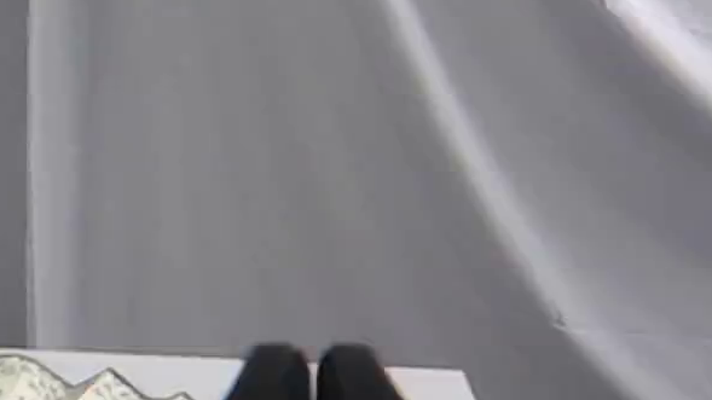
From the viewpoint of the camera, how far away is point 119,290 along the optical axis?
1569mm

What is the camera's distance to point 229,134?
4.979 feet

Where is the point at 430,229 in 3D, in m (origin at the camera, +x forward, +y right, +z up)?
(1.586, 0.108, -0.041)

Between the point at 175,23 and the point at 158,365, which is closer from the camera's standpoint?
the point at 158,365

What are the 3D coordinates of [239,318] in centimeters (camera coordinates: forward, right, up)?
(159.7, -16.9, -17.2)

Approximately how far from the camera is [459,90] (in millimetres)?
1530

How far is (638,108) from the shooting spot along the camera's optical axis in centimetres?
156.6

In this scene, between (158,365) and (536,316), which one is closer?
(158,365)

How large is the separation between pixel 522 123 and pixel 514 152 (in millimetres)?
44

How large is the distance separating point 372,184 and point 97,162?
38.9 cm

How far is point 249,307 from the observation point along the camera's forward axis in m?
1.594

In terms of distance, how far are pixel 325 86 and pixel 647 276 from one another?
1.833ft

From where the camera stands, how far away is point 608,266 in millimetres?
1636

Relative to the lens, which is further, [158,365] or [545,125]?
[545,125]

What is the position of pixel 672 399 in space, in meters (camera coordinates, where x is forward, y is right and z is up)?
(1.711, 0.480, -0.302)

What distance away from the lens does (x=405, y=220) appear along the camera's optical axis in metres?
1.578

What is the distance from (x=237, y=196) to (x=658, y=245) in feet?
2.034

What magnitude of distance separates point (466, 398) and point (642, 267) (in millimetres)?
917

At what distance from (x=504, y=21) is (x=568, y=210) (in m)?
0.296

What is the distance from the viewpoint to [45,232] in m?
1.537

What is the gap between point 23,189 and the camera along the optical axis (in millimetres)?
1523
